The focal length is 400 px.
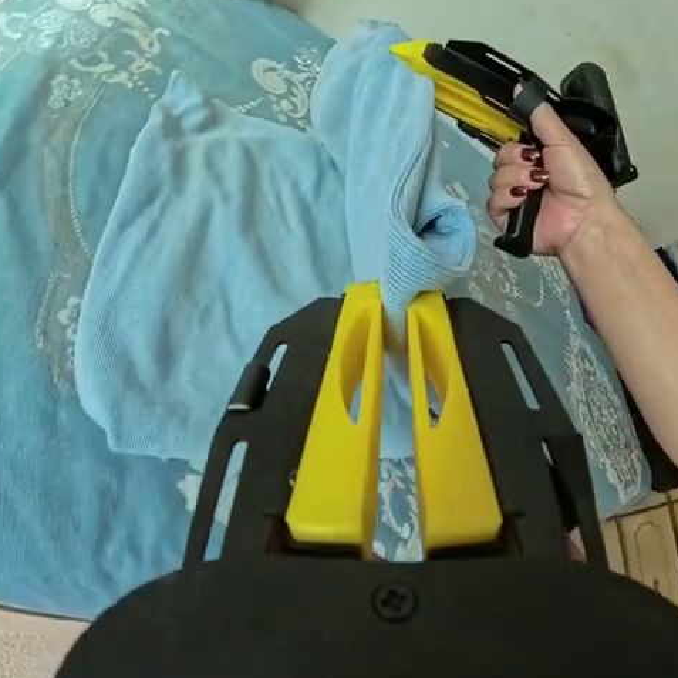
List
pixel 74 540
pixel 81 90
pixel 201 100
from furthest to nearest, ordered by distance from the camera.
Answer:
pixel 201 100
pixel 81 90
pixel 74 540

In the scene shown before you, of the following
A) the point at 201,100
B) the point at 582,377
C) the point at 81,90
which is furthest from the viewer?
the point at 582,377

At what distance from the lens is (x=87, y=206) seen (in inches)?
12.13

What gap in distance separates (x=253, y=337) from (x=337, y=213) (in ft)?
0.778

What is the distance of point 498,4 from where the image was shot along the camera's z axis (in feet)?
2.302

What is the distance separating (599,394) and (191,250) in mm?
939

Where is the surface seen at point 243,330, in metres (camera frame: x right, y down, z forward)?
(-0.083, -0.007, 0.347)

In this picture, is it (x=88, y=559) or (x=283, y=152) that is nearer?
(x=88, y=559)

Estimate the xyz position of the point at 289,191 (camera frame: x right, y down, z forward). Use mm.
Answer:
(-65, -180, 473)

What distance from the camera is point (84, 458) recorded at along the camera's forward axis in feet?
0.782

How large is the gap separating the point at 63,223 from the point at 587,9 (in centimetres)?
119.4

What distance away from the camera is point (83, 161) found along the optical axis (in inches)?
12.57

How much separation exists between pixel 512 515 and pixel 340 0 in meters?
1.048

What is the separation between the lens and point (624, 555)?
54.36 inches

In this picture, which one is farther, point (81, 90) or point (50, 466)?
point (81, 90)

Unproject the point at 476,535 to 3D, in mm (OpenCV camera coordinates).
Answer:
(23, 35, 63)

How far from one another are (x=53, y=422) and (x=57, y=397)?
0.018m

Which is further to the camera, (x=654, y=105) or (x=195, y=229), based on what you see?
(x=654, y=105)

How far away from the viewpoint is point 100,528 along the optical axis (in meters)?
0.227

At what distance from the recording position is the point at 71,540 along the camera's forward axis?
0.211m

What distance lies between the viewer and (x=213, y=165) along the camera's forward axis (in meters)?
0.410

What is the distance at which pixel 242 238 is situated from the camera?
0.385 metres

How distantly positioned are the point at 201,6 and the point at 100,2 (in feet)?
0.666
